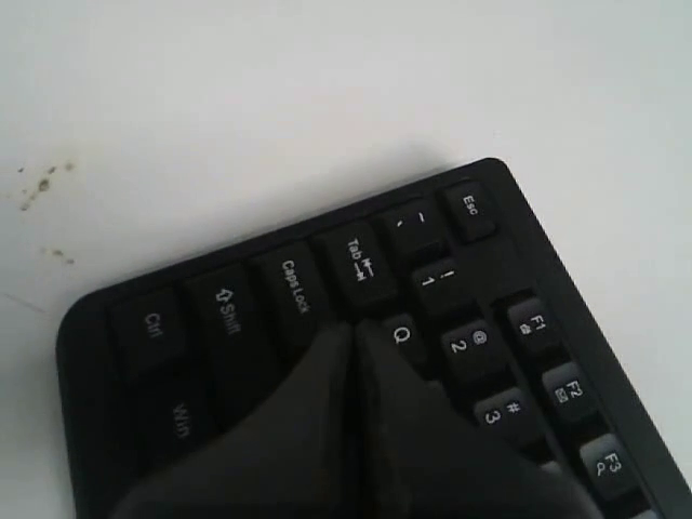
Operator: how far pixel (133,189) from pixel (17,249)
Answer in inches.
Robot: Approximately 1.5 inches.
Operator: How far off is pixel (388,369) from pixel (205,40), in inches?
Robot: Approximately 6.0 inches.
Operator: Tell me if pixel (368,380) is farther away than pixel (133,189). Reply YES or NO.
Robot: NO.
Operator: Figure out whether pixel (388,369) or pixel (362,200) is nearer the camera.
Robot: Pixel (388,369).
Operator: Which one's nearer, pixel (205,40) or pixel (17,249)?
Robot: Pixel (17,249).
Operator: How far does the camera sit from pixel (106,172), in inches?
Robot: Approximately 6.9 inches.
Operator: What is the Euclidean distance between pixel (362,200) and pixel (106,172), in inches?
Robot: Approximately 3.3 inches.
